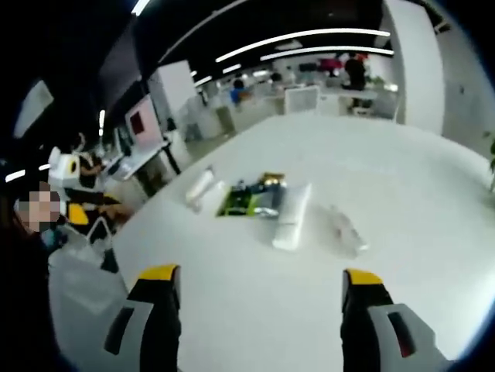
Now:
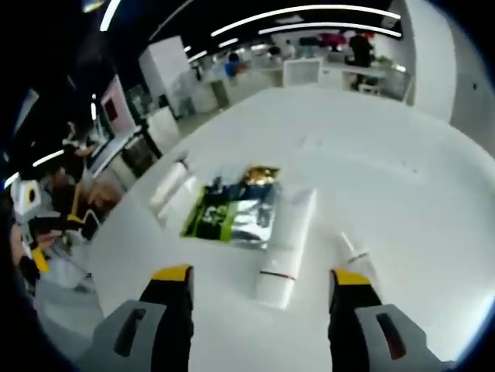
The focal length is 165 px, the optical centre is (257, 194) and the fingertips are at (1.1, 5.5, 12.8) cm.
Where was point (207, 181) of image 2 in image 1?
[233, 183]
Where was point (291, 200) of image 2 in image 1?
[294, 190]
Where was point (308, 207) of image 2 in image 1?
[305, 193]
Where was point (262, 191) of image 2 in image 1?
[276, 187]
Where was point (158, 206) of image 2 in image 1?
[195, 199]
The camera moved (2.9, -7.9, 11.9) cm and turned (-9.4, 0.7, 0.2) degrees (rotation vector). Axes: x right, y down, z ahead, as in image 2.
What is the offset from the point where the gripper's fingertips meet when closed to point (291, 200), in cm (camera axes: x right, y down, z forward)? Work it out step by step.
In image 1: (294, 190)
Lens distortion: small
Without the rotation = (294, 190) rotated by (9.4, -0.7, -0.2) degrees = (292, 162)
Disparity in y = 162 - 200 = -38 px
Pixels from centre = 162 - 194 = -32 px
Depth = (focal length · move down - pixels from centre · move ahead) / disparity = (165 · (-7.9) - (-32) · 11.9) / (-38) = (-1303.5 - (-380.8)) / (-38) = -922.7 / (-38) = 24.3 cm
Right of the camera = (x - centre x) · depth / focal length = (291 - 257) · 24.3 / 165 = 5.0 cm
Down from the camera = (y - centre y) · depth / focal length = (200 - 194) · 24.3 / 165 = 0.9 cm
Offset = (right, down, depth) - fingertips = (5.0, 0.9, 24.3) - (1.1, 5.5, 12.8) = (3.9, -4.6, 11.5) cm
Between the fingers? no
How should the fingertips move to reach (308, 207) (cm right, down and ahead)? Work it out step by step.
In image 1: (305, 193)
Lens distortion: small
Without the rotation = (305, 193) rotated by (9.4, -0.7, -0.2) degrees = (303, 166)
Disparity in y = 166 - 207 = -41 px
Pixels from centre = 166 - 194 = -28 px
Depth = (focal length · move down - pixels from centre · move ahead) / disparity = (165 · (-7.9) - (-28) · 11.9) / (-41) = (-1303.5 - (-333.2)) / (-41) = -970.3 / (-41) = 23.7 cm
Right of the camera ≈ 7.6 cm
Down from the camera ≈ 2.0 cm
Offset = (right, down, depth) - fingertips = (7.6, 2.0, 23.7) - (1.1, 5.5, 12.8) = (6.5, -3.5, 10.9) cm
Between the fingers? no
